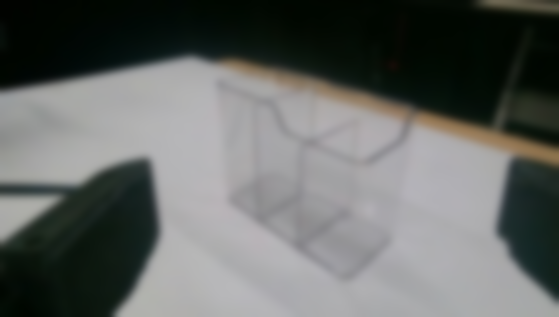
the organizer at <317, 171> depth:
20.1cm
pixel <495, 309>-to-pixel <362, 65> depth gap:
142.8cm
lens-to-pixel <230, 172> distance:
28.0cm
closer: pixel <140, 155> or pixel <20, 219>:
Pixel <20, 219>
